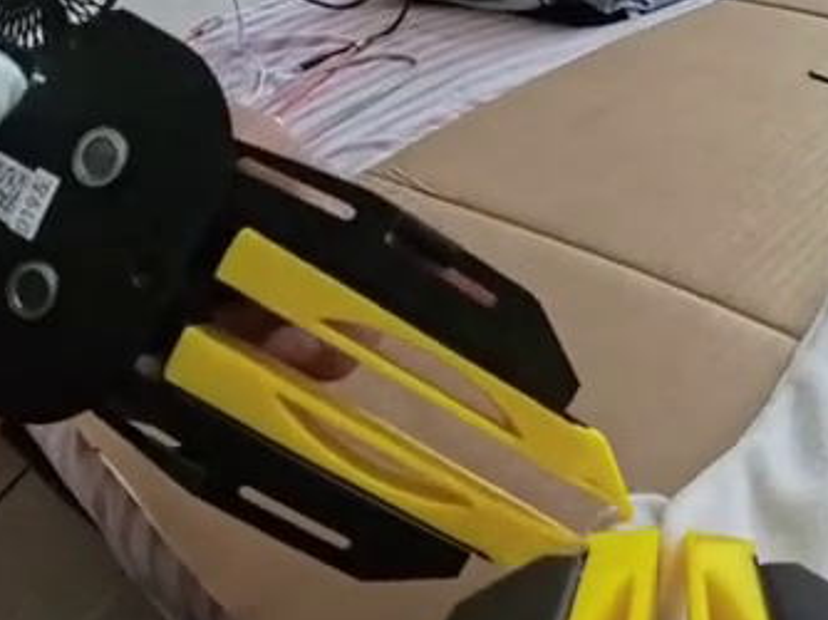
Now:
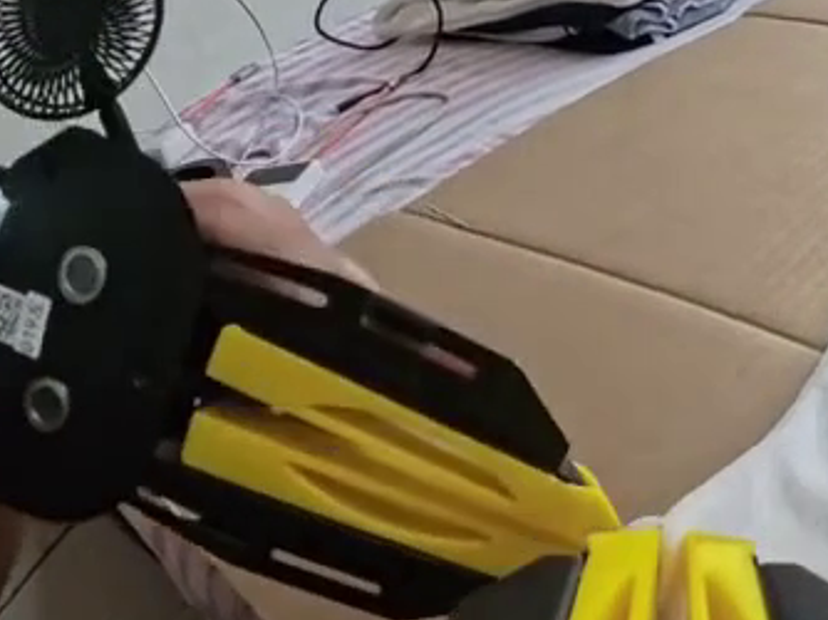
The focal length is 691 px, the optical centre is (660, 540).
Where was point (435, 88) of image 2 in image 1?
[403, 50]
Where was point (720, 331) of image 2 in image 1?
[693, 311]
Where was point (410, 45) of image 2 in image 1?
[380, 7]
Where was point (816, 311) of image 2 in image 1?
[791, 297]
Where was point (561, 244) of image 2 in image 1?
[531, 215]
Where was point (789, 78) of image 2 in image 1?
[767, 63]
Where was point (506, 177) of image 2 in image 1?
[475, 144]
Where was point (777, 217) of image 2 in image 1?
[752, 200]
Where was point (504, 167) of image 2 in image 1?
[473, 134]
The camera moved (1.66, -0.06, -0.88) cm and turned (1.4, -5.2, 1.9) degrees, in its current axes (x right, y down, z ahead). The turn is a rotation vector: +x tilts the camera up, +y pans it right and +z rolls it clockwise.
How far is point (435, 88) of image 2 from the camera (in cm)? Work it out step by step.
In image 1: (403, 50)
Lens distortion: too large to triangulate
Estimated depth ≈ 80.5 cm
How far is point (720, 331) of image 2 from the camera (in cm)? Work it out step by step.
In image 1: (693, 311)
Lens distortion: small
With the camera's turn undone = (693, 311) rotated by (-1.4, 5.2, -1.9) degrees = (748, 326)
Disparity in x = 748 - 720 = 28 px
Pixels from centre = 748 - 660 = 88 px
Depth = (focal length · move right - pixels from centre · move ahead) / disparity = (691 · 1.66 - 88 · (-0.88)) / 28 = (1147.06 - (-77.44)) / 28 = 1224.5 / 28 = 43.7 cm
